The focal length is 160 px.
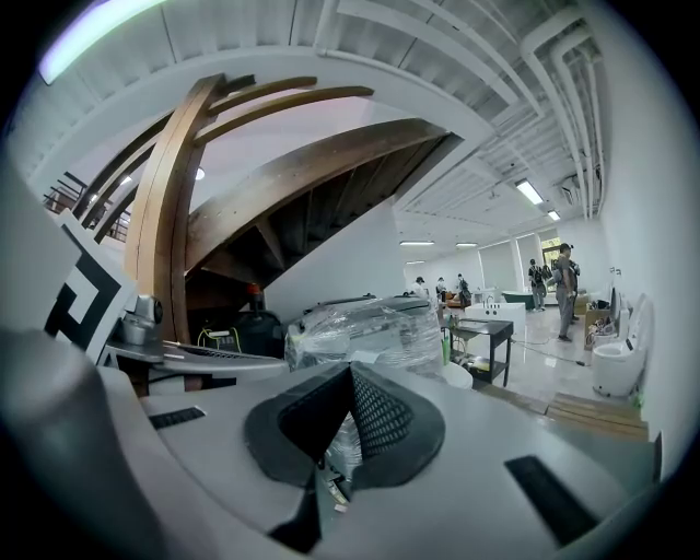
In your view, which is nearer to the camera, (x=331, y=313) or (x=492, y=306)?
(x=331, y=313)

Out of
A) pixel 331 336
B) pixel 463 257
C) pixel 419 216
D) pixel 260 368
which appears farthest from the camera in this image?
pixel 463 257

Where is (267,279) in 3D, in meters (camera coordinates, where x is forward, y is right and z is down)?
(1.558, -0.825, -0.022)

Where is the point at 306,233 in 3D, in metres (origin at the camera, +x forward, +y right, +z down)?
(1.131, -0.306, -0.343)

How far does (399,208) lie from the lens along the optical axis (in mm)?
2358

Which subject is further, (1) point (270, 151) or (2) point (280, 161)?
(1) point (270, 151)

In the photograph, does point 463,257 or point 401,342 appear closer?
point 401,342

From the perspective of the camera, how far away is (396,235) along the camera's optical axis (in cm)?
220.0

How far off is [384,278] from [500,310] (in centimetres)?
316.1

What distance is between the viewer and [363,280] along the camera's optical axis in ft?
6.35

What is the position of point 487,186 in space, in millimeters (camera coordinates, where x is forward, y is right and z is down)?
(1941, 2163, -1500)

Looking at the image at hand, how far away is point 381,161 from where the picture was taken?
882 millimetres

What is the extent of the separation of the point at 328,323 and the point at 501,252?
598.3 centimetres

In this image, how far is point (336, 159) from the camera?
601 mm

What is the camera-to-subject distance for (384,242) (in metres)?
2.10

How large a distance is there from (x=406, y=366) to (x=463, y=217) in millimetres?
3866

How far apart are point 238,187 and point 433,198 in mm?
2856

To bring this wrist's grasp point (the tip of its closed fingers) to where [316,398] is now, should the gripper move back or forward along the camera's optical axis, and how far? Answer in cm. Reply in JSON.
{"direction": "back", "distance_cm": 3.6}

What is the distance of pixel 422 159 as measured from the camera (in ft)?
4.88

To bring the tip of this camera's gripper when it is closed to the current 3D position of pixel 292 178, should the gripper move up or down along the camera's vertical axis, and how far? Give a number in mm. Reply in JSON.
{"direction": "up", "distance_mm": 439}

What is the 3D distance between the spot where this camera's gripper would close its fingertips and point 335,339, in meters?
0.43

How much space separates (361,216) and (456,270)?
4.34 meters

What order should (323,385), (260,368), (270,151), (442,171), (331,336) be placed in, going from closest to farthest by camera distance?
(323,385)
(260,368)
(331,336)
(270,151)
(442,171)

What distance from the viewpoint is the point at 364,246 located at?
1.98 m

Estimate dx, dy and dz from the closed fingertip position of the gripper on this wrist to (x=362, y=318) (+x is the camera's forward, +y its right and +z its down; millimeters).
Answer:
(472, 53, 79)

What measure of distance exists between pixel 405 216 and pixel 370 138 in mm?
2658

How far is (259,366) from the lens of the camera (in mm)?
98
